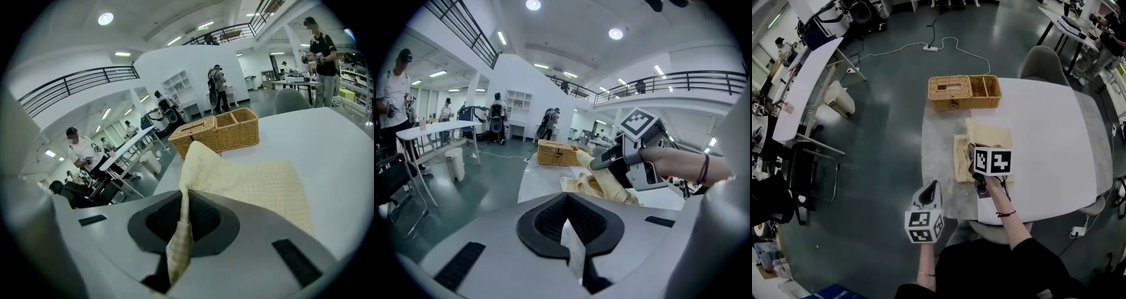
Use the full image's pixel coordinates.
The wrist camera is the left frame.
[request] Distance of pixel (110, 98) from the lens, in m? Leave out the unit.
[reply] 2.42
[request] Less than 0.2m from the camera: is that where pixel (229, 118) is? (Y/N)
[reply] N
[request] How distant is pixel (157, 167) from pixel (197, 68), in m? Leave out the unit.
[reply] 3.50
